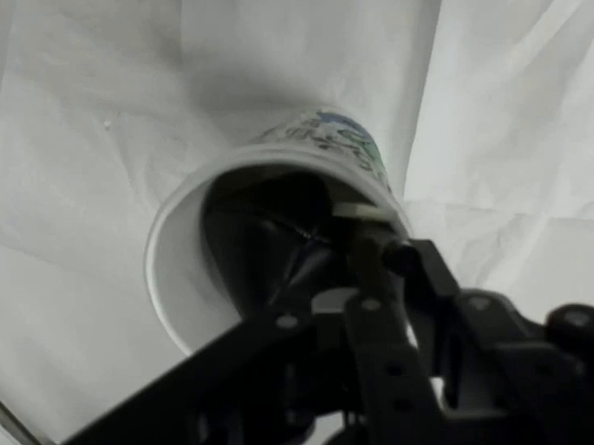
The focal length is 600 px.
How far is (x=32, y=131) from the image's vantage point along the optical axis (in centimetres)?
31.6

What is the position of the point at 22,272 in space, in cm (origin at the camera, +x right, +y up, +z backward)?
(-16.5, -3.0, -35.7)

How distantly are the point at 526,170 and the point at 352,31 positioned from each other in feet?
0.356

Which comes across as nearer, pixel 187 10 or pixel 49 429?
pixel 187 10

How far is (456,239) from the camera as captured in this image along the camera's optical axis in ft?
1.028

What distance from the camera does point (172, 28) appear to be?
28.3 centimetres

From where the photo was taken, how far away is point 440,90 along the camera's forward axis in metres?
0.280

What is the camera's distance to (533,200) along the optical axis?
0.299 m

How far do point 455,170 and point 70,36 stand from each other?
202 millimetres

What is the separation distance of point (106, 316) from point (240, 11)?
20.0 cm

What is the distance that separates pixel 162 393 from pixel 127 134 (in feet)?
0.763

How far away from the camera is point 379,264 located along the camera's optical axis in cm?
15.1

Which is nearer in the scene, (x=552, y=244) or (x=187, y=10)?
(x=187, y=10)

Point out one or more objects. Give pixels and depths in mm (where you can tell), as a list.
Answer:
- cup [178, 274]
- serviette [560, 78]: 272 mm

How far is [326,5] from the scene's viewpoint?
0.270 meters

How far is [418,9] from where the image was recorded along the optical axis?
0.873 ft

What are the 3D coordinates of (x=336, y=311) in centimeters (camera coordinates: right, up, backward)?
(0.9, -2.0, -13.6)

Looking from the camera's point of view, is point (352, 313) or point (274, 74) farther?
point (274, 74)
